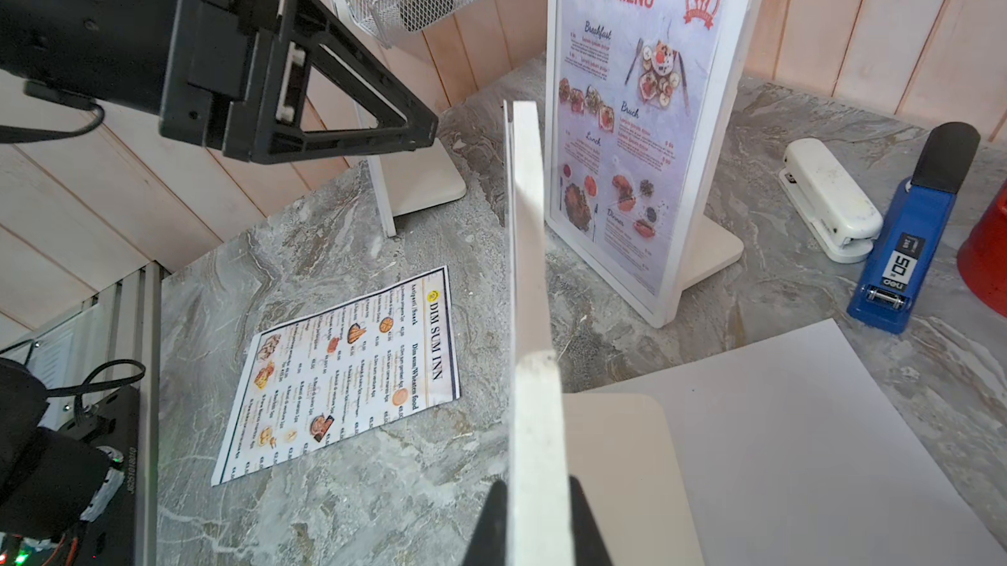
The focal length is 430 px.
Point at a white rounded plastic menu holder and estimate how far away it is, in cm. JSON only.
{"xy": [649, 17], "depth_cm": 24.6}
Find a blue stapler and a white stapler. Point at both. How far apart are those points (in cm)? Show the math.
Blue stapler: pixel (896, 267), depth ≈ 27.8 cm
White stapler: pixel (840, 216), depth ≈ 31.3 cm
Difference across the image ≈ 3.6 cm
Depth difference = 31.3 - 27.8 = 3.5 cm
Total distance = √(difference across the image² + depth difference²) = √(3.6² + 3.5²) = 5.0 cm
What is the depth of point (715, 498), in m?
0.253
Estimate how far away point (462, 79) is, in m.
0.692
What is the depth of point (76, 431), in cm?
39.0
